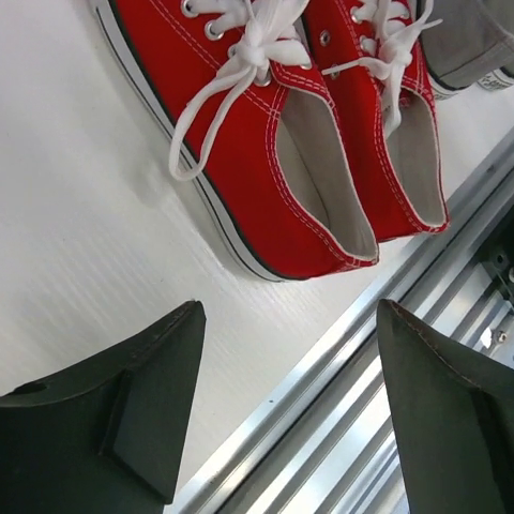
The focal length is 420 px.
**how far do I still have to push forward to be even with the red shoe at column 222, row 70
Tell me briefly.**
That'd be 4.1 inches.

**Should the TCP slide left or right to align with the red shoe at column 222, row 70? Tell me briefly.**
Left!

